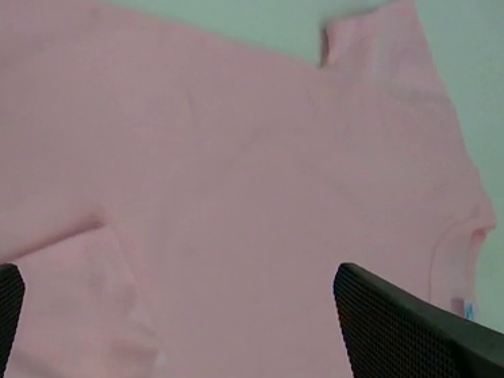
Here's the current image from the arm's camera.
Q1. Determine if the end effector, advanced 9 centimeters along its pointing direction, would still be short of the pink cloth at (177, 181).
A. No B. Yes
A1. B

